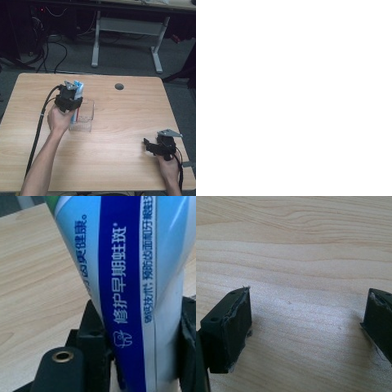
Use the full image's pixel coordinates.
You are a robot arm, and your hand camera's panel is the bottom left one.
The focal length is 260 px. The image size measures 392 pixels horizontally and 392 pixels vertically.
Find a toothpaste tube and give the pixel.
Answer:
(133, 248)

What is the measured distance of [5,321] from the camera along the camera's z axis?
25.8cm

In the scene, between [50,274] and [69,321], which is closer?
[69,321]

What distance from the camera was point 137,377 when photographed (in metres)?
0.078

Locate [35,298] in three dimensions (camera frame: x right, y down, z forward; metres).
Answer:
(-0.064, 0.005, 0.271)

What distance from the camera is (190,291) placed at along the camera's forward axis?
0.870ft

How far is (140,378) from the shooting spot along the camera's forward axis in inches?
3.08

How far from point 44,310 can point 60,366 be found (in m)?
0.200

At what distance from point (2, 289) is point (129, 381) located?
0.763ft

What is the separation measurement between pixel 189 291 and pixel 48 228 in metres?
0.189

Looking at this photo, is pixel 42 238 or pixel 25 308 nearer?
pixel 25 308

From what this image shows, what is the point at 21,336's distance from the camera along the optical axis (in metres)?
0.247

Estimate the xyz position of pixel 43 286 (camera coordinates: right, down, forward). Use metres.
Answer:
(-0.058, -0.007, 0.279)

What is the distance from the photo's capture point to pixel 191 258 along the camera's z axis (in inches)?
11.45

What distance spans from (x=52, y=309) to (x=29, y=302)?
0.089 feet

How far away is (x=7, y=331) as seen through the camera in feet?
0.824

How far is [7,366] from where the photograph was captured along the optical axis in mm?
231

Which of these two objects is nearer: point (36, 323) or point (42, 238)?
point (36, 323)
